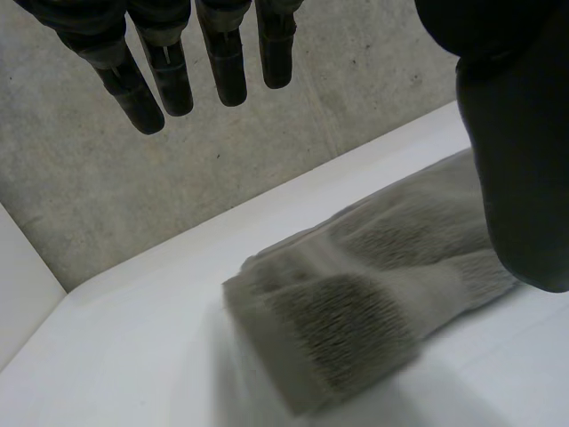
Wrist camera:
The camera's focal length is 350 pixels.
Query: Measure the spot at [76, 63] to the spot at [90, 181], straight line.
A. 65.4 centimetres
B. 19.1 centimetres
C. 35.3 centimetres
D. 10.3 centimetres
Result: B
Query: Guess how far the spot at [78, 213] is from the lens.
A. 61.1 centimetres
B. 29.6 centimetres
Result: A
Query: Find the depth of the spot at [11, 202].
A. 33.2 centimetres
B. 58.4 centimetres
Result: B
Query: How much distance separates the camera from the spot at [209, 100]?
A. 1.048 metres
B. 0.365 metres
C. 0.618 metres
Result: C
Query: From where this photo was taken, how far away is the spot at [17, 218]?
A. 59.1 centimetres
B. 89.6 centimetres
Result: A
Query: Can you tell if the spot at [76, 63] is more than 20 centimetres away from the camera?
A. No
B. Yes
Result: B
